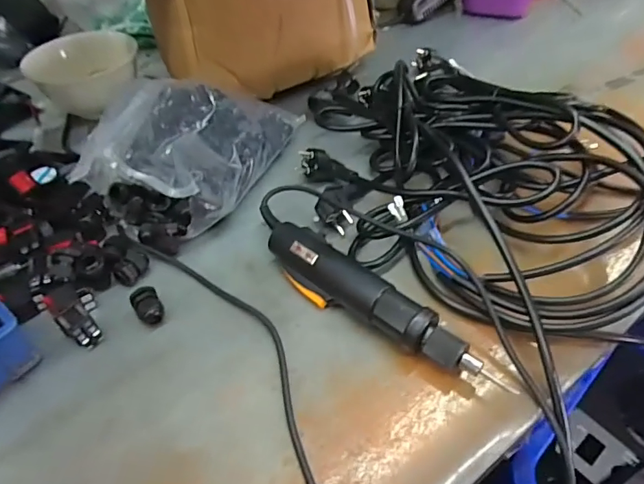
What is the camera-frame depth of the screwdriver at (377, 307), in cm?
41.0
